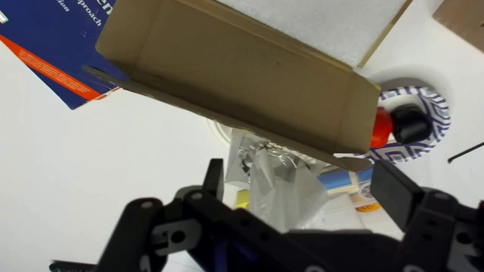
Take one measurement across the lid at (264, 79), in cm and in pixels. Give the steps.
Real size ≈ 32.3 cm
Opposite edges: (106, 22), (374, 119)
Size in pixels = √((374 − 106)² + (119 − 22)²) = 285 px
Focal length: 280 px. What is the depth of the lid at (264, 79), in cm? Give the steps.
Depth = focal length × real size / size in pixels = 280 × 32.3 / 285 = 31.7 cm
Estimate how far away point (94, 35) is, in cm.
35.4
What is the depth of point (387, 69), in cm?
38.6
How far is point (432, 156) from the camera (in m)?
0.491
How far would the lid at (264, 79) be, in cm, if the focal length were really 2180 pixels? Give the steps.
Depth = focal length × real size / size in pixels = 2180 × 32.3 / 285 = 247.1 cm
